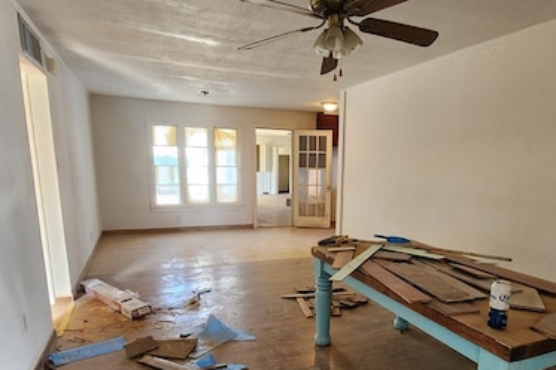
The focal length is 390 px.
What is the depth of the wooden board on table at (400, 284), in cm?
191.7
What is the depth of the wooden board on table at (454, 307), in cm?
165.7
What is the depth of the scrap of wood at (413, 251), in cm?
251.4
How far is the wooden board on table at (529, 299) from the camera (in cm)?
175.0
